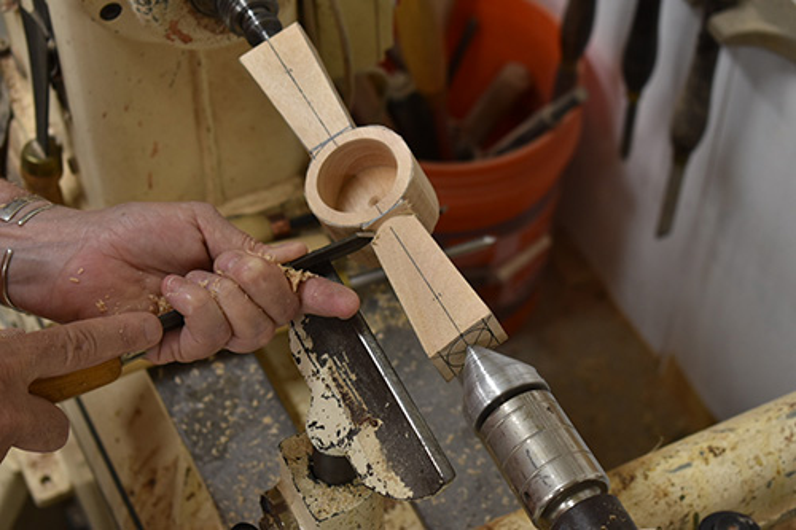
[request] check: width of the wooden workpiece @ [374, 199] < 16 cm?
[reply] Yes.
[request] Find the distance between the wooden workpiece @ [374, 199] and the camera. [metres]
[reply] About 0.789 m from the camera.
